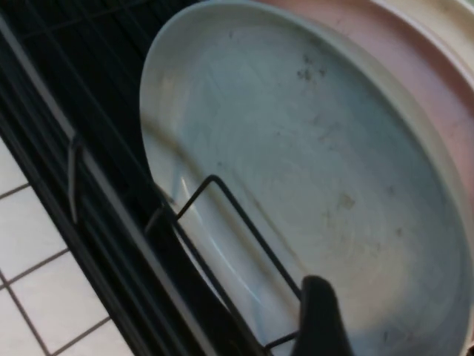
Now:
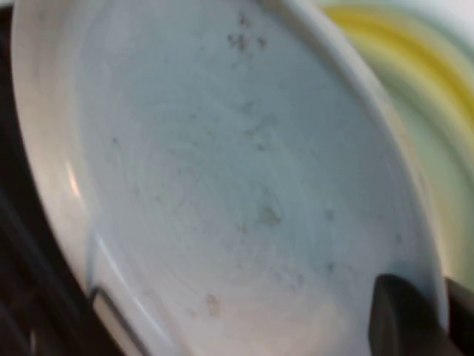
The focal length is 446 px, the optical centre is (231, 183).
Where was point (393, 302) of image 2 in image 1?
on the gripper
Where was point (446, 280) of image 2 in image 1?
on the gripper
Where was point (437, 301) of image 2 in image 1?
on the gripper
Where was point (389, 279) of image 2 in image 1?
on the gripper
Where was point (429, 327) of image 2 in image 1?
on the gripper
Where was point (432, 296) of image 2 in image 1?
on the gripper
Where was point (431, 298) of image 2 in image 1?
on the gripper
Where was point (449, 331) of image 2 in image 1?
on the gripper
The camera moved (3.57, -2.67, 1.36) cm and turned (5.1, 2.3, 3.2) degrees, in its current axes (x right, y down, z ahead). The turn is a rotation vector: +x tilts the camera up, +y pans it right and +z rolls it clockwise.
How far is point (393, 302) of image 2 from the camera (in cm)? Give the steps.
Match in image 1: it moves with the camera, so can't triangulate
Depth: about 9.7 cm
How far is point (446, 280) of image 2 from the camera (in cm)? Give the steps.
Match in image 1: it moves with the camera, so can't triangulate
Depth: about 10.8 cm
